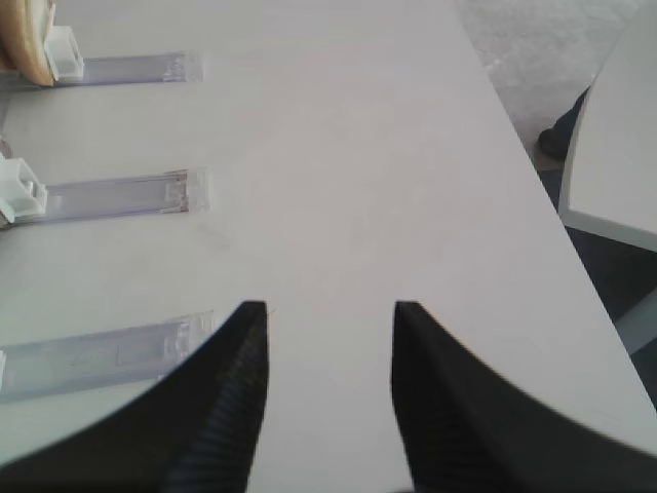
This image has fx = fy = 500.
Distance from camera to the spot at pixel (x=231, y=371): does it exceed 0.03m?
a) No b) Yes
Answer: b
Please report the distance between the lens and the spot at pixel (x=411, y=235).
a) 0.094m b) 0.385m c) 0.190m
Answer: b
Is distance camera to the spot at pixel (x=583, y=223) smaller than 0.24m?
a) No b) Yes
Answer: a
